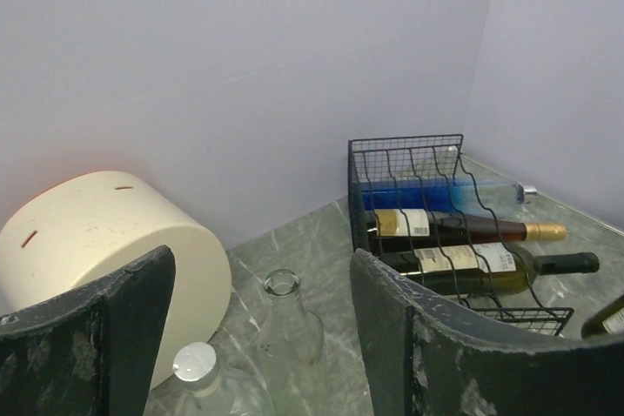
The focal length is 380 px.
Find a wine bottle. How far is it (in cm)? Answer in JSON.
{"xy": [509, 265], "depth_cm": 50.1}
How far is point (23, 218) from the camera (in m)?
0.43
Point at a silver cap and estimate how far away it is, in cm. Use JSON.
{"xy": [197, 370], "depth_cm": 27.2}
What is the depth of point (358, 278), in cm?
13.3
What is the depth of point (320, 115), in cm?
65.6
